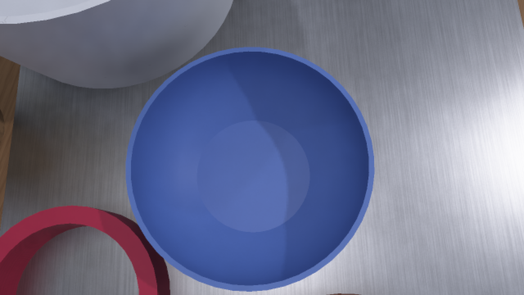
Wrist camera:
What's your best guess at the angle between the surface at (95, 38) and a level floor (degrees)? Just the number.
85
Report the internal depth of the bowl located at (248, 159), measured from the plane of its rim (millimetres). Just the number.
38
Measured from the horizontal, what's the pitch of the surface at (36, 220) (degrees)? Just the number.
0
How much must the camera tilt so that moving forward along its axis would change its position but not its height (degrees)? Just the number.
76
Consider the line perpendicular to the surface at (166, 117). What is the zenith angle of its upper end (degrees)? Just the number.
66
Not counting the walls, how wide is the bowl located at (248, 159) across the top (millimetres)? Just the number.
112
